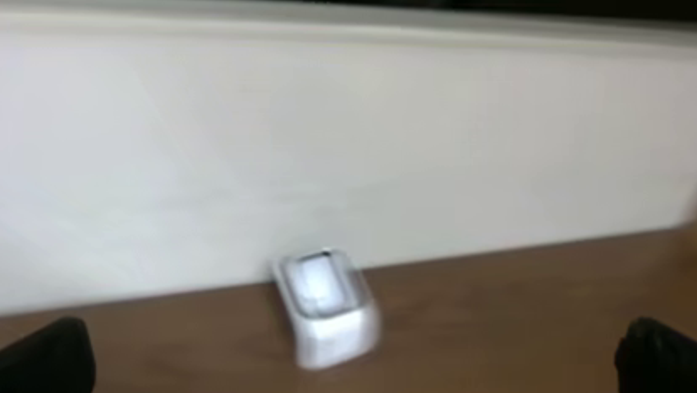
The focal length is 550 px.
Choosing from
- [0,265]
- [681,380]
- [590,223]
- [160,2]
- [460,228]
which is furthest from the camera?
[590,223]

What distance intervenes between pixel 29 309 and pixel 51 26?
14.21 inches

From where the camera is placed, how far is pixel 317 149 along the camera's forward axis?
660 mm

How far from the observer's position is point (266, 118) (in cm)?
61.0

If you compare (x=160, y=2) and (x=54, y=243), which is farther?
(x=54, y=243)

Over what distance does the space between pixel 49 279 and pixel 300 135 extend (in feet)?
1.109

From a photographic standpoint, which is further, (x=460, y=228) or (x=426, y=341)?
(x=460, y=228)

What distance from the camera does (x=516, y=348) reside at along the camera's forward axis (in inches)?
29.70

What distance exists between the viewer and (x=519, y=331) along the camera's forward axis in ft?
2.561

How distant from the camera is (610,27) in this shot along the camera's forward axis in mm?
731

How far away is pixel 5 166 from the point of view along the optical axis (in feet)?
1.784

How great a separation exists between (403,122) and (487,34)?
0.146m

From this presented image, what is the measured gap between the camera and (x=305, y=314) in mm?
649

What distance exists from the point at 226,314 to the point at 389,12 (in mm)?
426

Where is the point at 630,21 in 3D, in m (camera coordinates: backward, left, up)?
(-0.779, -0.414, 0.256)

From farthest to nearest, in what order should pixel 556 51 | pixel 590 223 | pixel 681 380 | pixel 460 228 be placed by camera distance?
pixel 590 223
pixel 460 228
pixel 556 51
pixel 681 380

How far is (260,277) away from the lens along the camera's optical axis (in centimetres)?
75.9

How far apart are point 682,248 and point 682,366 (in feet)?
3.612

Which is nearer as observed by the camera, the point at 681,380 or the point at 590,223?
the point at 681,380

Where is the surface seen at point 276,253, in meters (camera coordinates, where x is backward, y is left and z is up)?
(-0.743, 0.096, -0.076)

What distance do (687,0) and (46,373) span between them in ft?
3.143

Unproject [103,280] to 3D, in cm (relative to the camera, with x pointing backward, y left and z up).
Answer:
(-67.3, 29.8, -10.2)

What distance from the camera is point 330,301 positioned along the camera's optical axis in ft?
2.212
